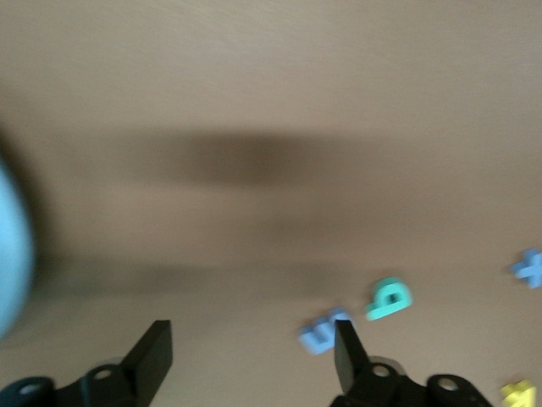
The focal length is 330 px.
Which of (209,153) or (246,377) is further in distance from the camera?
(246,377)

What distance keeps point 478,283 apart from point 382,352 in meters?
0.090

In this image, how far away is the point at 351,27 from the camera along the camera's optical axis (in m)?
0.177

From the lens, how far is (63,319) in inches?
8.76

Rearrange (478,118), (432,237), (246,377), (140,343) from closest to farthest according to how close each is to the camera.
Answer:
(140,343) < (478,118) < (432,237) < (246,377)

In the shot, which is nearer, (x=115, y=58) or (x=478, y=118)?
(x=115, y=58)

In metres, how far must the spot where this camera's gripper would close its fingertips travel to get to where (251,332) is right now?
0.083

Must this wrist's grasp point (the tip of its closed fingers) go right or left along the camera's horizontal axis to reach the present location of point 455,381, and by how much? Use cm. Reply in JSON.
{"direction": "right", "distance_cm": 6.5}

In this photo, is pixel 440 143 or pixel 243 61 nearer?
pixel 243 61

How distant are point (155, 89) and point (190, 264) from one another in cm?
11.0

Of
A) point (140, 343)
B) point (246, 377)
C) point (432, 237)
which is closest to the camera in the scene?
point (140, 343)

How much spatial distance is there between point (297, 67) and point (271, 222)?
0.308ft

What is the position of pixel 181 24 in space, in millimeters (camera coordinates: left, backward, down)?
(48, -169, -95)

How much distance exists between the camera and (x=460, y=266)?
9.37 inches

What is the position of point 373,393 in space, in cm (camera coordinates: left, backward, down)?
(-3.0, -9.7, 5.5)

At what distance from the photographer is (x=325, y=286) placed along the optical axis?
0.233 meters

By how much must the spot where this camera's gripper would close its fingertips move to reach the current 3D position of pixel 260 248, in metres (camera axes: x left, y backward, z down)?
(-0.002, -0.054, -0.035)

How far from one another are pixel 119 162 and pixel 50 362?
16.1 cm

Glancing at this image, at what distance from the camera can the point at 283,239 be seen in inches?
8.55

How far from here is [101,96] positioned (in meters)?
0.177

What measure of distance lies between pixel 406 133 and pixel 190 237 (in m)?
0.150

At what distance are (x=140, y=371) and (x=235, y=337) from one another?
131 mm

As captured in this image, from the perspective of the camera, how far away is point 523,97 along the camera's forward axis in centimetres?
19.8

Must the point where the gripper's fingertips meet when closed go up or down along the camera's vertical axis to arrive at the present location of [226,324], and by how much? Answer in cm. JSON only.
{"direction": "down", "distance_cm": 2.2}

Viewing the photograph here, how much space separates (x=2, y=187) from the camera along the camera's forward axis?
16.4 cm

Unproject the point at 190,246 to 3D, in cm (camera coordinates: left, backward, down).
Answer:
(5.4, -21.3, 2.5)

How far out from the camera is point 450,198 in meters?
0.218
